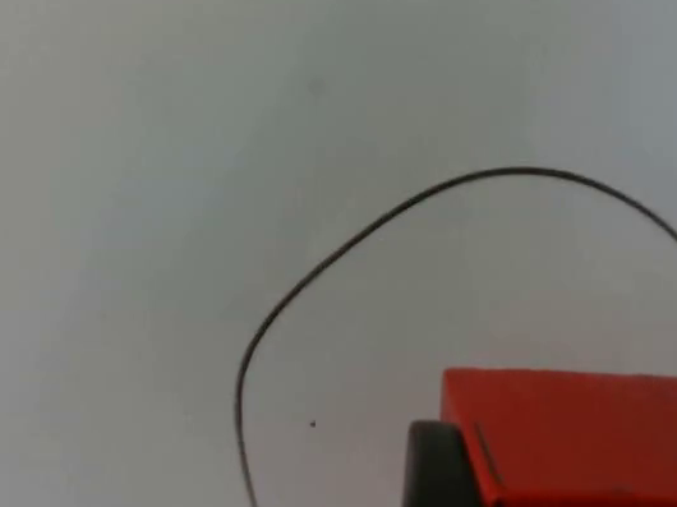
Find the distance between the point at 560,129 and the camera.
16.5 cm
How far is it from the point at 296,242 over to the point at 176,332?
3.2 cm
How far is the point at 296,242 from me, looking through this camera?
16.3 cm
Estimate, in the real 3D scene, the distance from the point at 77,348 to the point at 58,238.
2.3 cm
